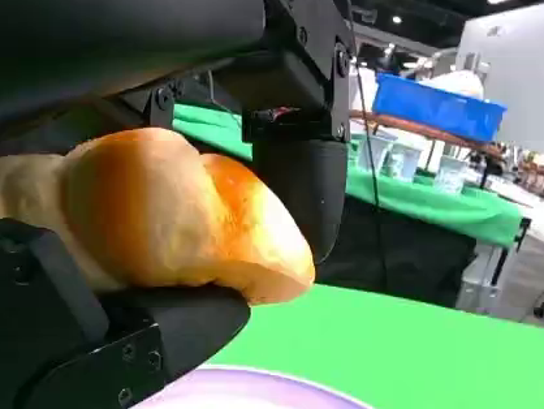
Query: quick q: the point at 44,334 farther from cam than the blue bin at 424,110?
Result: no
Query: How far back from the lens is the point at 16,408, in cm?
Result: Roughly 8.7 centimeters.
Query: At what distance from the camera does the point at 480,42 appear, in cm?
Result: Around 140.8 centimeters.
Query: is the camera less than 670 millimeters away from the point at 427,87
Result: no
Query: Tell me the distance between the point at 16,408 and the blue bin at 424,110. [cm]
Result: roughly 92.5 centimeters
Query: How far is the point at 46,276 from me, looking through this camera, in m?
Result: Around 0.086 meters.
